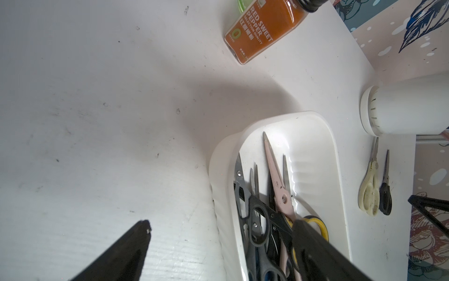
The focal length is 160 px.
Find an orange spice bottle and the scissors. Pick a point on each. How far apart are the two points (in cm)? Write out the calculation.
Orange spice bottle: pixel (270, 18), depth ≈ 14.8 cm
Scissors: pixel (385, 204), depth ≈ 41.2 cm
Gap in the image plane ≈ 47.0 cm
Depth gap = 41.2 - 14.8 = 26.4 cm
Distance = √(gap in the image plane² + depth gap²) = √(47.0² + 26.4²) = 53.9 cm
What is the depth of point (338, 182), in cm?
19.8
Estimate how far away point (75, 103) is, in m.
0.130
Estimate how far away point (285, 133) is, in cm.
24.6
